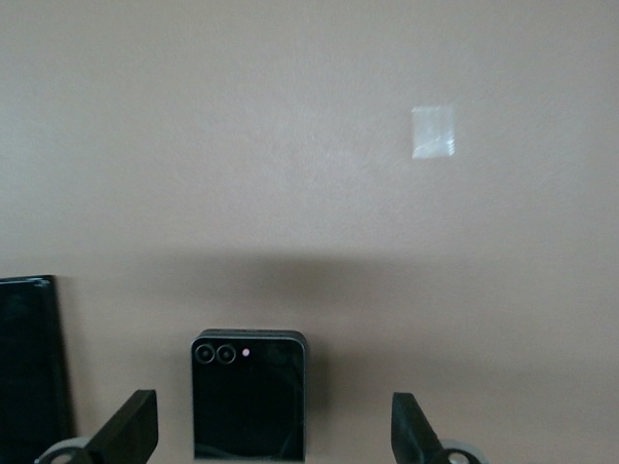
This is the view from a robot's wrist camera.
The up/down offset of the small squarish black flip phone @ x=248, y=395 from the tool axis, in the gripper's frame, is 3.3 cm down.
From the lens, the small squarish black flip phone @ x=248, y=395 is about 24.3 cm away.
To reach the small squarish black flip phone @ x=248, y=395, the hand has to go left.
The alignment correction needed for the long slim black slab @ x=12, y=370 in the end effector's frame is 18.1 cm to the left and 2.5 cm down.
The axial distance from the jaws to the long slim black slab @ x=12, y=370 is 9.5 cm.
